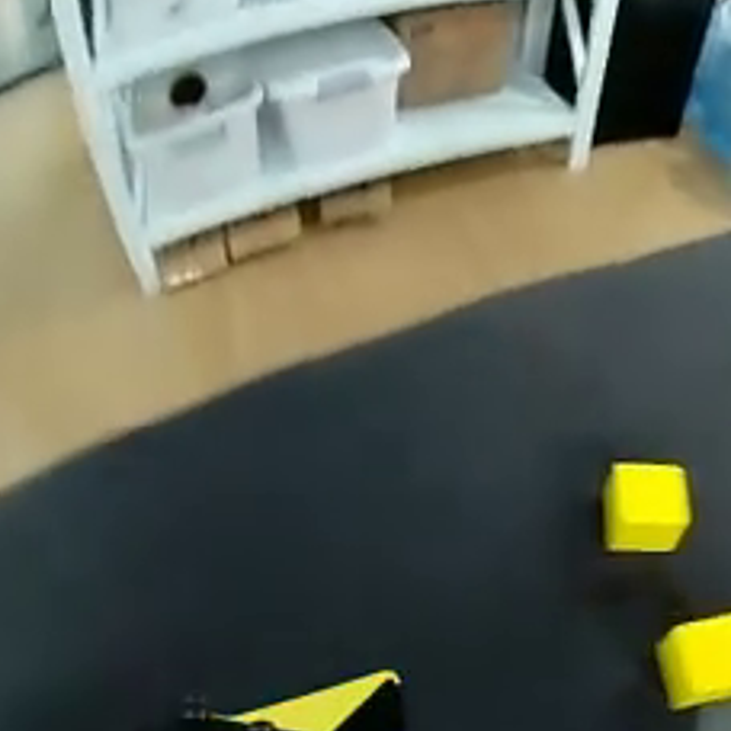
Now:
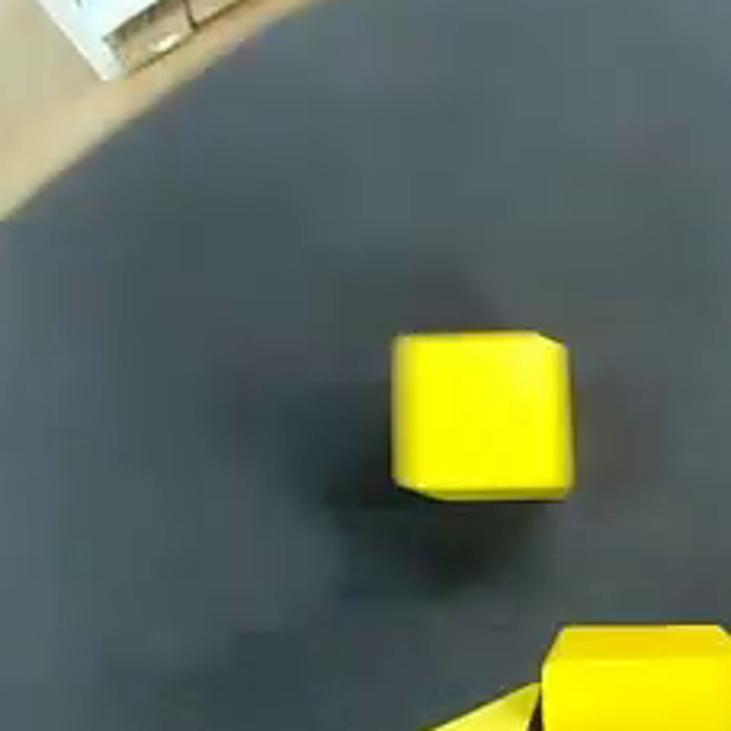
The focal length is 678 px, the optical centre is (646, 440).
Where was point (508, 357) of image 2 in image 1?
[661, 477]
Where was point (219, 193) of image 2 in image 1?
[468, 394]
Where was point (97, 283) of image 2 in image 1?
[382, 427]
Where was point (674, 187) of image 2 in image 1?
[713, 418]
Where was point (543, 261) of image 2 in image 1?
[654, 450]
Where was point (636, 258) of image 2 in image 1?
[698, 451]
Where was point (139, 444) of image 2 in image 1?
[422, 518]
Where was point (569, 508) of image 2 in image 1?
[675, 562]
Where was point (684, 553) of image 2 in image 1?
out of view
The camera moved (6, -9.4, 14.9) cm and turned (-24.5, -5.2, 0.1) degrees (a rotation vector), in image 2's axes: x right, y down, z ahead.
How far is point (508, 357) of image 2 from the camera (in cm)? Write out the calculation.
Match in image 1: (661, 477)
Lens distortion: small
With the camera's turn undone = (661, 477) rotated by (24.5, 5.2, -0.1) degrees = (727, 174)
Parallax in x = 727 - 508 = 219 px
Pixels from centre = 727 - 646 = 81 px
Depth = (focal length × move right - pixels from centre × move ahead) / parallax = (678 × 6 - 81 × 14.9) / 219 = (4068 - 1206.9) / 219 = 2861.1 / 219 = 13.1 cm
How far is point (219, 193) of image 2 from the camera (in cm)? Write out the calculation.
Match in image 1: (468, 394)
Lens distortion: too large to triangulate
Estimated depth ≈ 15.6 cm
